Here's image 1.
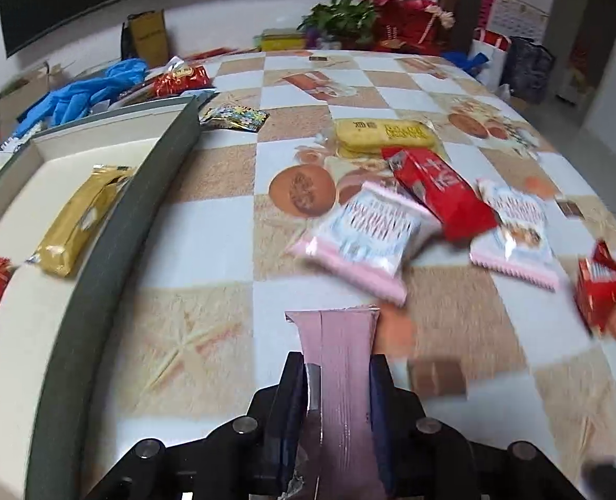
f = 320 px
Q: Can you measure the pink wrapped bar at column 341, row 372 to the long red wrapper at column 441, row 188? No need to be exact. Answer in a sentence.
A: The distance separating the pink wrapped bar at column 341, row 372 and the long red wrapper at column 441, row 188 is roughly 12 centimetres.
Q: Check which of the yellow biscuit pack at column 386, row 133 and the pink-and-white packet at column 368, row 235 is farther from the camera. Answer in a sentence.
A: Ranking the yellow biscuit pack at column 386, row 133 and the pink-and-white packet at column 368, row 235 by depth, the farther comes out as the yellow biscuit pack.
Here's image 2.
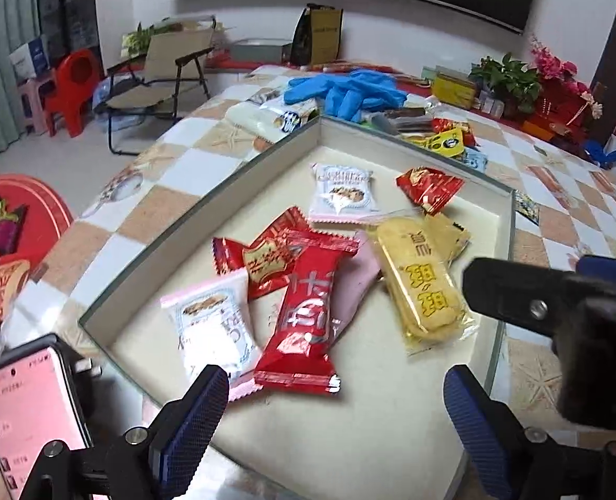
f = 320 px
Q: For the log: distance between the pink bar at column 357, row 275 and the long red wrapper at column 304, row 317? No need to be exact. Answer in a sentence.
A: In the real scene, the pink bar at column 357, row 275 and the long red wrapper at column 304, row 317 are separated by 5 centimetres, point to point.
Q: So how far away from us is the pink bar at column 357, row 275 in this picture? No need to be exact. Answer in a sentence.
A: The pink bar at column 357, row 275 is at a depth of 19 centimetres.
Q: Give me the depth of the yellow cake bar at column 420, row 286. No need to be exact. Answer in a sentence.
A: The distance from the camera to the yellow cake bar at column 420, row 286 is 17 centimetres.
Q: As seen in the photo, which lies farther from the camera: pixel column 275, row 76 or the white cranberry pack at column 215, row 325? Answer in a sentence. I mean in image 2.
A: Between pixel column 275, row 76 and the white cranberry pack at column 215, row 325, the object deeper in the scene is pixel column 275, row 76.
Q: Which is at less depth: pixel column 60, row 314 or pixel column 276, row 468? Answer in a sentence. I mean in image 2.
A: Of pixel column 60, row 314 and pixel column 276, row 468, the camera is closer to pixel column 276, row 468.
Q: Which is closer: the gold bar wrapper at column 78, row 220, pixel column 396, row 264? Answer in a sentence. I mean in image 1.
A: Of pixel column 396, row 264 and the gold bar wrapper at column 78, row 220, the one nearer the lens is pixel column 396, row 264.
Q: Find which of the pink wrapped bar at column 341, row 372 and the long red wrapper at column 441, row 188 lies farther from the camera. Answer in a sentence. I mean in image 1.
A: For the pink wrapped bar at column 341, row 372 versus the long red wrapper at column 441, row 188, the deeper object is the long red wrapper.
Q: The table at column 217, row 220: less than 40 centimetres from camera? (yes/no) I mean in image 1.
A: Yes
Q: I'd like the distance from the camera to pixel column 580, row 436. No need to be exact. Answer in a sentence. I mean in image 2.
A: The distance between the lens and pixel column 580, row 436 is 13 centimetres.
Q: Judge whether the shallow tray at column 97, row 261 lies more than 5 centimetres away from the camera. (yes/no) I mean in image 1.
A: Yes
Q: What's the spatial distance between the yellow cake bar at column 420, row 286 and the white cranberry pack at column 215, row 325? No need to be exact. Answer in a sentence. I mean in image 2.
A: The yellow cake bar at column 420, row 286 and the white cranberry pack at column 215, row 325 sit about 11 centimetres from each other.
